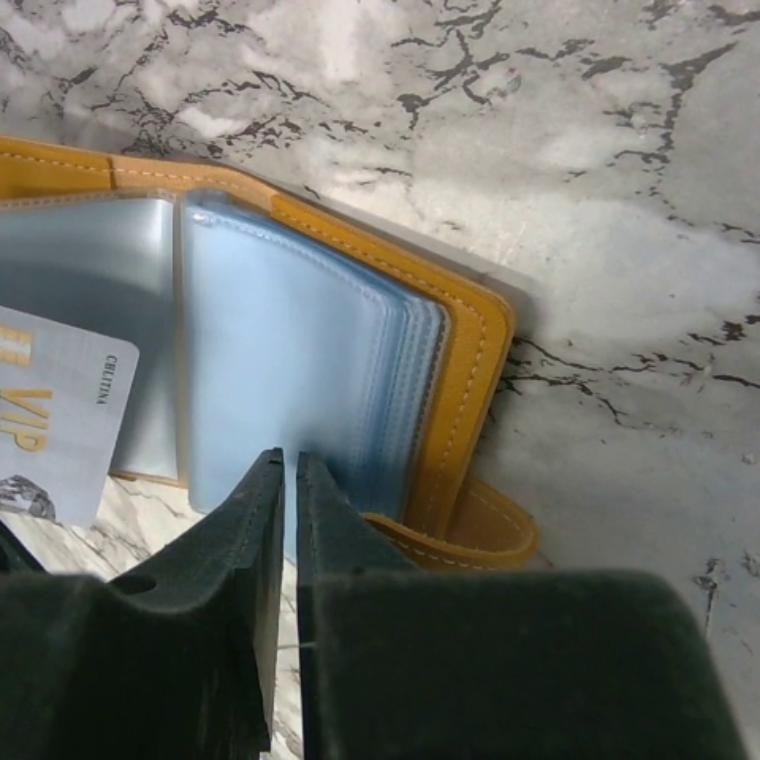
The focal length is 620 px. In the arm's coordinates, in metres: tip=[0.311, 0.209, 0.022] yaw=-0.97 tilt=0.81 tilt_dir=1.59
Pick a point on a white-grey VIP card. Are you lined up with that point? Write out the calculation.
White-grey VIP card: at (38, 383)
Spot straight below the gripper: (296, 463)
Gap right in the image: about -0.052 m
Gap up in the image: about 0.018 m
Image right, in the arm's axes = (cos(yaw), sin(yaw)) = (cos(-0.97), sin(-0.97)) = (0.565, -0.825)
Image up, in the arm's axes = (-sin(yaw), cos(yaw)) = (0.825, 0.565)
Move = gap right * image right + gap up * image up = -0.052 * (0.565, -0.825) + 0.018 * (0.825, 0.565) = (-0.015, 0.053) m
New position = tip + move = (0.311, 0.209) + (-0.015, 0.053) = (0.296, 0.262) m
Distance to move = sqrt((-0.015)^2 + 0.053^2) = 0.055 m
Lined up (within 0.02 m)? 0.055 >= 0.02, so no
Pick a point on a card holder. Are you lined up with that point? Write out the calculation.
Card holder: at (458, 523)
Spot straight below the gripper: (296, 463)
Gap right in the image: about 0.041 m
Gap up in the image: about 0.000 m
Image right, in the arm's axes = (cos(yaw), sin(yaw)) = (cos(-0.97), sin(-0.97)) = (0.565, -0.825)
Image up, in the arm's axes = (-sin(yaw), cos(yaw)) = (0.825, 0.565)
Move = gap right * image right + gap up * image up = 0.041 * (0.565, -0.825) + 0.000 * (0.825, 0.565) = (0.023, -0.034) m
New position = tip + move = (0.311, 0.209) + (0.023, -0.034) = (0.334, 0.175) m
Distance to move = sqrt(0.023^2 + (-0.034)^2) = 0.041 m
Lined up (within 0.02 m)? 0.041 >= 0.02, so no
